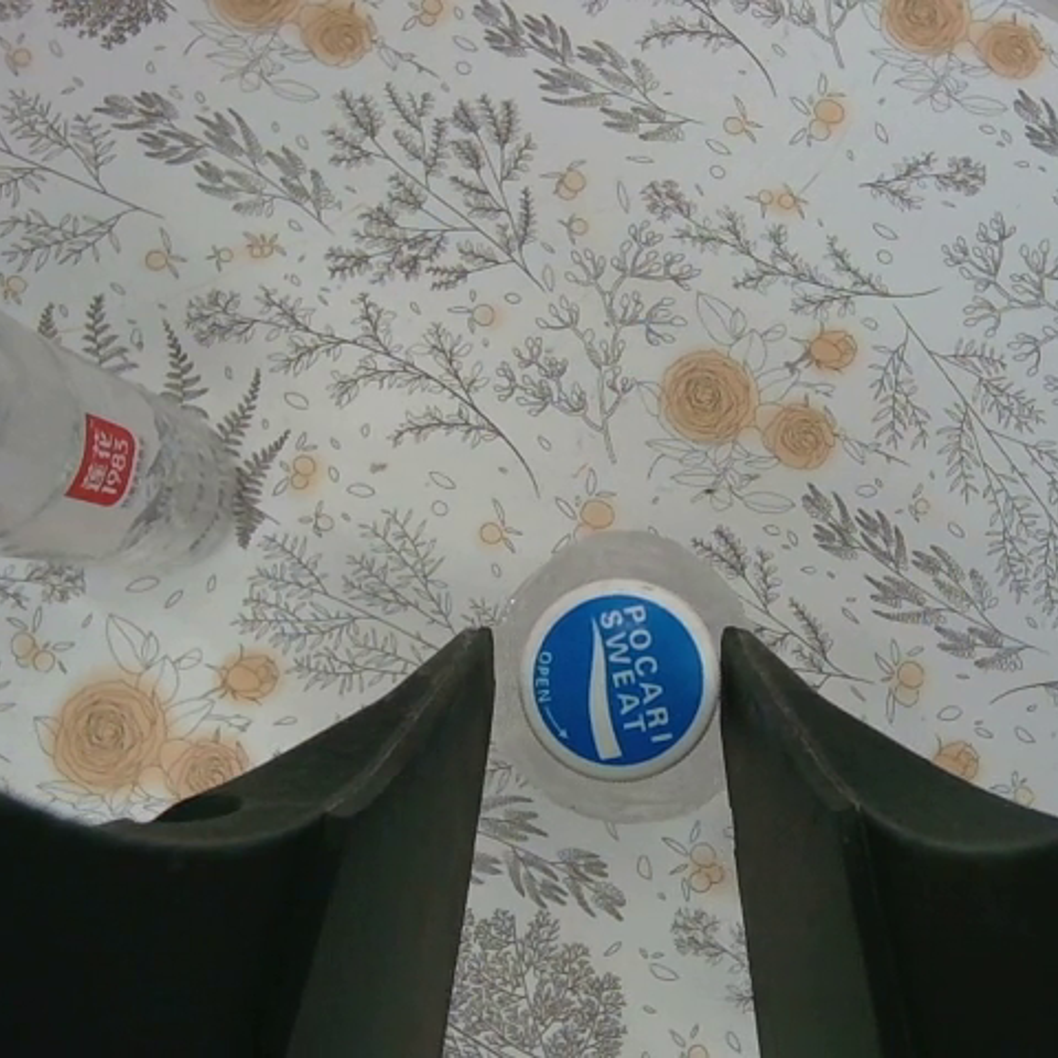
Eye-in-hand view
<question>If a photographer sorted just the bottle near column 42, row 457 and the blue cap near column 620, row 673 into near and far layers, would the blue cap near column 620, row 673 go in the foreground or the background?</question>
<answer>The foreground.</answer>
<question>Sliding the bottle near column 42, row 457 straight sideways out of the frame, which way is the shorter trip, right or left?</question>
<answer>Left.</answer>
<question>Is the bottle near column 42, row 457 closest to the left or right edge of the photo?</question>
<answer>Left.</answer>
